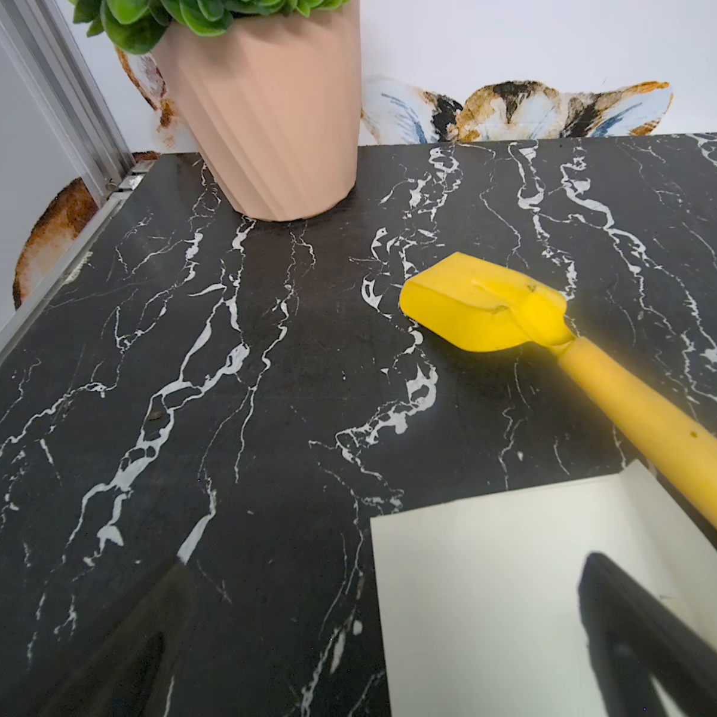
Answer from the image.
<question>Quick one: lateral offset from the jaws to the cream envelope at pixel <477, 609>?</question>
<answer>right by 33 millimeters</answer>
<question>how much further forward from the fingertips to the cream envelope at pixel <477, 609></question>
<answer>28 millimeters</answer>
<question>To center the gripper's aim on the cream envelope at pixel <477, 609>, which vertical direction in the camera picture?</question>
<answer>down</answer>
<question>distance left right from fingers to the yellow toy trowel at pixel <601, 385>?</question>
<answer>right by 93 millimeters</answer>
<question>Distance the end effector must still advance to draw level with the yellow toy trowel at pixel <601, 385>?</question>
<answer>86 millimeters</answer>
